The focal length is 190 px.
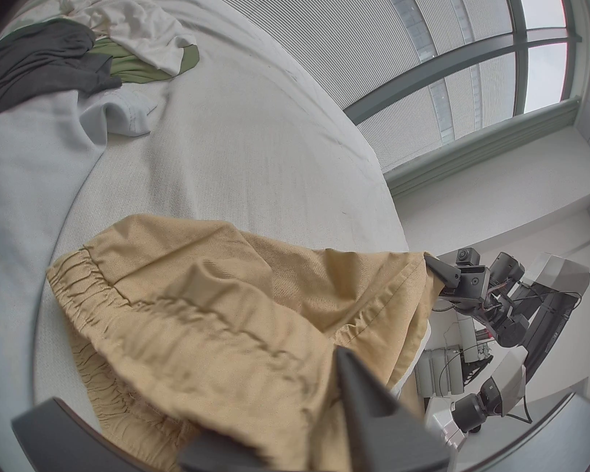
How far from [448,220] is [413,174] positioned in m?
0.58

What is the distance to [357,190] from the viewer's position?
1.842 feet

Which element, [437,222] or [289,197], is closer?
[289,197]

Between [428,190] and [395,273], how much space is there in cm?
204.6

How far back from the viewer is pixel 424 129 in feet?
4.13

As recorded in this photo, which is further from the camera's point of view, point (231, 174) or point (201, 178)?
point (231, 174)

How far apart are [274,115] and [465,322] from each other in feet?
8.24

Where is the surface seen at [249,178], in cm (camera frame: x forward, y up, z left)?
(23.7, 7.5, 5.9)

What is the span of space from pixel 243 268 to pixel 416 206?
2.13 meters

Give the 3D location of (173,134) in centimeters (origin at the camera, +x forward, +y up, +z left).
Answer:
(17.1, 11.0, 13.1)

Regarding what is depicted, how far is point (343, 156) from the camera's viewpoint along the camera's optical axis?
0.58 meters

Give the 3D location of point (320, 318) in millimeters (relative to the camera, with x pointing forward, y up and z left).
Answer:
(210, -97, -30)

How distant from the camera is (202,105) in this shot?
0.705 ft

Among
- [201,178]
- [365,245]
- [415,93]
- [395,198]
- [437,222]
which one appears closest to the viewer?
[201,178]

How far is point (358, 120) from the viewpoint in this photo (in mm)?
1213

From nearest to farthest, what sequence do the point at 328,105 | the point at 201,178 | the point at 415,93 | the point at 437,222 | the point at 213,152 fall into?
the point at 201,178, the point at 213,152, the point at 328,105, the point at 415,93, the point at 437,222

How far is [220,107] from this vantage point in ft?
0.79

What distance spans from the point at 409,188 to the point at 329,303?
2004 millimetres

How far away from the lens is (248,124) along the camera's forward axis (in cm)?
27.3

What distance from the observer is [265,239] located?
18.9cm

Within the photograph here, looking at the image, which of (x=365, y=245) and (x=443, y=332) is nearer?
(x=365, y=245)

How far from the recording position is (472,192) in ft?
4.55

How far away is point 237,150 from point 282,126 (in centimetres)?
16.3
